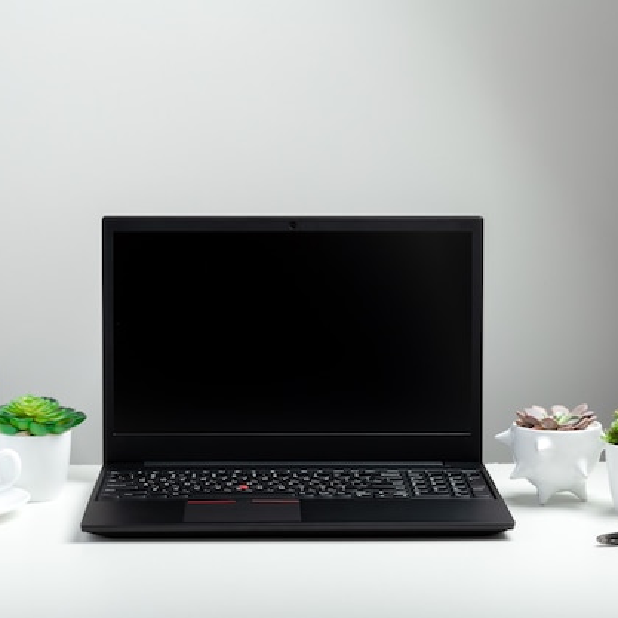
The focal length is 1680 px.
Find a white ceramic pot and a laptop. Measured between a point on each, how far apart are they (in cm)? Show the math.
White ceramic pot: at (555, 458), depth ≈ 157.3 cm
Laptop: at (292, 377), depth ≈ 164.1 cm
Gap in the image plane ≈ 25.6 cm
Depth gap = 164.1 - 157.3 = 6.8 cm
Distance = √(gap in the image plane² + depth gap²) = √(25.6² + 6.8²) = 26.5 cm
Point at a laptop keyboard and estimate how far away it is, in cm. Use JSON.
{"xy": [295, 482], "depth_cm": 157.5}
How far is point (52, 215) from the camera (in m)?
1.864
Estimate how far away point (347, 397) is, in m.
1.642
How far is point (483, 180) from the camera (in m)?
1.884
